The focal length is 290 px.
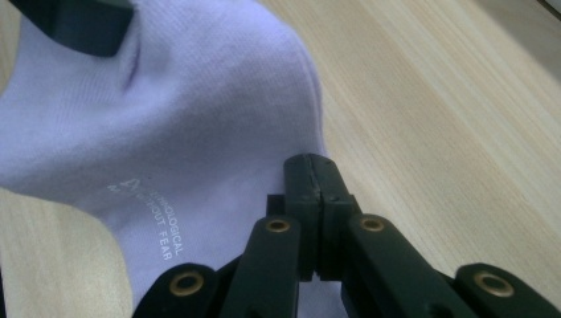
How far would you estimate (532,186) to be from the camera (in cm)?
11.6

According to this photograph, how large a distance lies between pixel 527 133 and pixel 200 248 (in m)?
0.143

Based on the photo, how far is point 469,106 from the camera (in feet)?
0.426

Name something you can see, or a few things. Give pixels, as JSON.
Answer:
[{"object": "sock", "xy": [191, 113]}]

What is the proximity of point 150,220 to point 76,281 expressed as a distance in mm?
39

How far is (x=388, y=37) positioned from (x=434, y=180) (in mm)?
76

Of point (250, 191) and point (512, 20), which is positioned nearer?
point (250, 191)

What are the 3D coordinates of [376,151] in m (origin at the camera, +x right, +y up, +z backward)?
(0.041, 0.003, -0.122)

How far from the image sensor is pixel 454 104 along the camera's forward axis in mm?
130

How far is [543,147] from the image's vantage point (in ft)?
0.401

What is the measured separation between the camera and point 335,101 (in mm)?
131

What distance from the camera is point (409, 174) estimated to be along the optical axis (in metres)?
0.118

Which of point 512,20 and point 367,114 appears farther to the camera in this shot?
point 512,20

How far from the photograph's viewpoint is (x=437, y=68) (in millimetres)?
138

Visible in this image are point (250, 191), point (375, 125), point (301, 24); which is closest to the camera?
point (250, 191)

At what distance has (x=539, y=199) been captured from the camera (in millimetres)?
114

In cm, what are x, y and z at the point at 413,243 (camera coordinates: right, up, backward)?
(5.0, -3.2, -10.8)

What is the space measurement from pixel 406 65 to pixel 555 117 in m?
0.068
